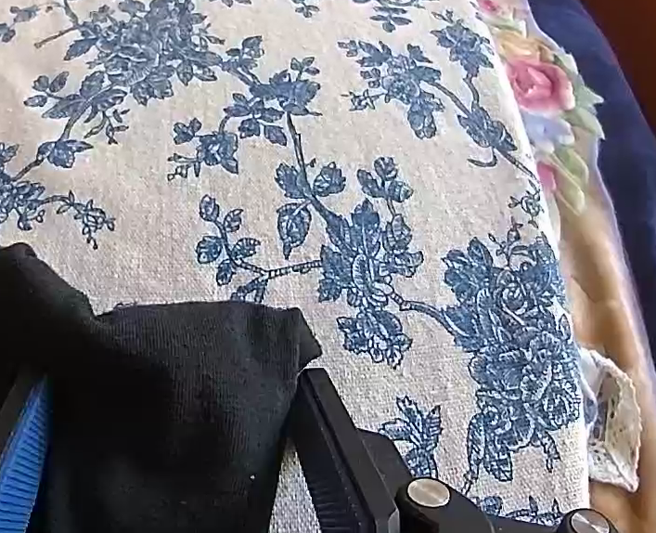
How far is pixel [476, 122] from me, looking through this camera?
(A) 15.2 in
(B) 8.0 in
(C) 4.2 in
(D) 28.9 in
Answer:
(B)
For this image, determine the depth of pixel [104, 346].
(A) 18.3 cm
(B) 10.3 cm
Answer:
(B)
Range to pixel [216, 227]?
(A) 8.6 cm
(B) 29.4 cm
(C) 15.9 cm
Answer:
(C)
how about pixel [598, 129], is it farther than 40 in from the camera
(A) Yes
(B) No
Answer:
(B)
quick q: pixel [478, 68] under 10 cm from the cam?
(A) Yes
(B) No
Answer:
(B)
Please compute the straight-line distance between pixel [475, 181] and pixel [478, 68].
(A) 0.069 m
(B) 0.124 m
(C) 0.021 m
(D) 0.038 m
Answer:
(A)
